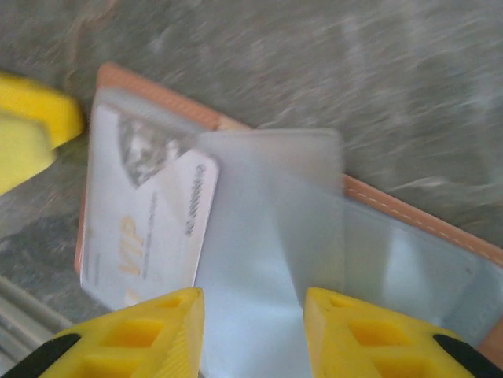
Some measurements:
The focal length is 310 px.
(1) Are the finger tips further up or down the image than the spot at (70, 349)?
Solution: Up.
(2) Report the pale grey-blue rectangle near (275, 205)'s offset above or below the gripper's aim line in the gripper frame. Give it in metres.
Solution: 0.028 metres up.
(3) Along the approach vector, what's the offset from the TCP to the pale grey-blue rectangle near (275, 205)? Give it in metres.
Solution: 0.011 metres.
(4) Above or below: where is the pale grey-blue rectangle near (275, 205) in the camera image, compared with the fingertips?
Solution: Above.
